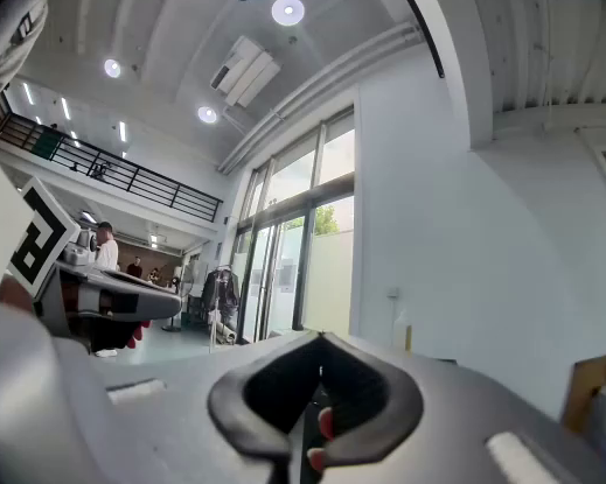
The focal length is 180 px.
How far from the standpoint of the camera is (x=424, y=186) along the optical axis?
1242mm

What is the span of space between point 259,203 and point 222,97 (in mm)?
2845

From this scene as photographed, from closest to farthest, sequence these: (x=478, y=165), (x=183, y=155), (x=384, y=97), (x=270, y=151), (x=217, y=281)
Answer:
1. (x=478, y=165)
2. (x=384, y=97)
3. (x=217, y=281)
4. (x=270, y=151)
5. (x=183, y=155)

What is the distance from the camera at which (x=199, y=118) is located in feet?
12.75

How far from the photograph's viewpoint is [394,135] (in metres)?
1.59

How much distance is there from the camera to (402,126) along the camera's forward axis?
5.055 ft

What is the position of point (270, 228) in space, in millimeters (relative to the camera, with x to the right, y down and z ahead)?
(-606, -259, 3258)

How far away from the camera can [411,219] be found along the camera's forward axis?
1.26 meters

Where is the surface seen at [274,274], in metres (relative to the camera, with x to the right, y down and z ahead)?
(-0.457, 0.527, 2.828)

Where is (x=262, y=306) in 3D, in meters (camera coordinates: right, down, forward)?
(-0.685, 1.052, 2.799)

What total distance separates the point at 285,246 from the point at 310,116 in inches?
101.28

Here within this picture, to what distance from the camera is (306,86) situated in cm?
266.2

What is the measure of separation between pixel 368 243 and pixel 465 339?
1054 mm

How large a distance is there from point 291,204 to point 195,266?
3699 mm

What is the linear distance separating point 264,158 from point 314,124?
165.8 centimetres

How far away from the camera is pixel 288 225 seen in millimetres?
2942

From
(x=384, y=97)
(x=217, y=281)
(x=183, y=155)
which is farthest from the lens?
(x=183, y=155)

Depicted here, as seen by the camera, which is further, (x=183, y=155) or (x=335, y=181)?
(x=183, y=155)

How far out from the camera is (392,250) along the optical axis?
1311mm

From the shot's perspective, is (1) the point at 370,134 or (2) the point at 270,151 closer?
(1) the point at 370,134

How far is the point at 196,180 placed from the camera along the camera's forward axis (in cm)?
482.4

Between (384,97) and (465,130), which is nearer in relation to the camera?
(465,130)

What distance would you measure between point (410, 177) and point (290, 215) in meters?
1.96
